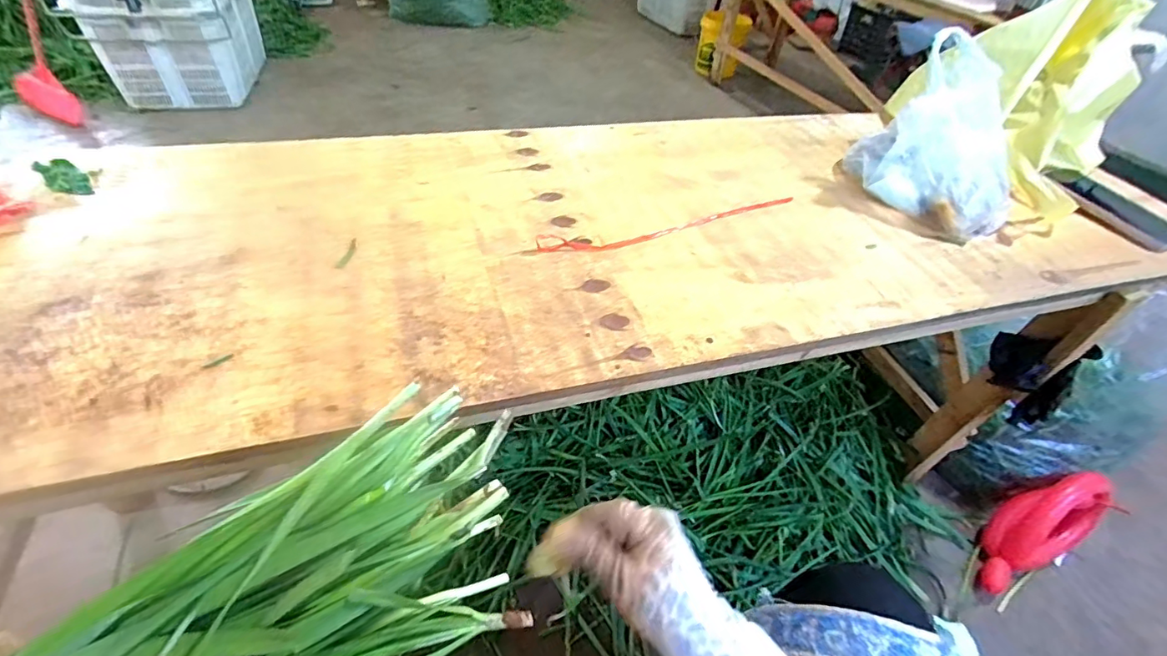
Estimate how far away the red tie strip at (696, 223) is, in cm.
56.3
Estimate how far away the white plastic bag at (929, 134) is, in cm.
60.2
